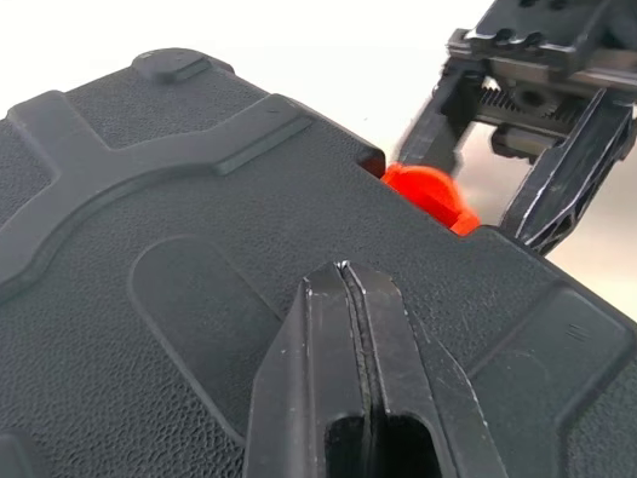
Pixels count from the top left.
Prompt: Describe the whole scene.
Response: A black case with a textured surface and raised ribs fills much of the view, with an orange part on its edge. One dark gripper reaches in from the upper right beside that orange part, and the closed jaws of another gripper show at the bottom. The background is pale and bright.

Prompt: Measure how far the latch seen at (430, 194) and the spot at pixel (319, 269) are from each other. (Unit: cm)
Response: 4.7 cm

Prompt: Depth of the latch seen at (430, 194) minus depth of the spot at pixel (460, 305)? (Unit: cm)
Response: 3.4 cm

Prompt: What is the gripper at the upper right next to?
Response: The orange part on the case's edge

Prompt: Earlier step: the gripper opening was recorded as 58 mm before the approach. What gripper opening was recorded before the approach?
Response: The recorded gripper opening was 58 mm.

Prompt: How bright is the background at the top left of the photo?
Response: It is very bright and looks almost pure white.

Prompt: Need to know the nearer one: the spot at pixel (543, 90) or the spot at pixel (224, 182).
Response: The spot at pixel (224, 182)

